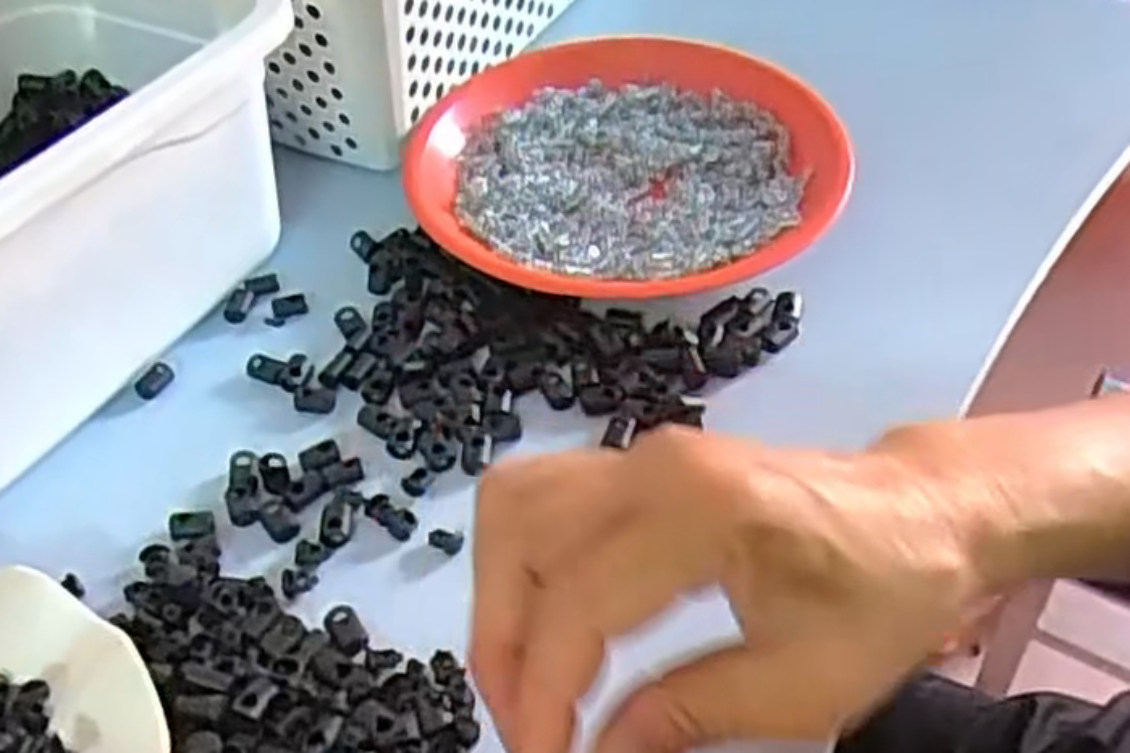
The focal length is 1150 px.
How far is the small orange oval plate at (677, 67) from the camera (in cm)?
53.4
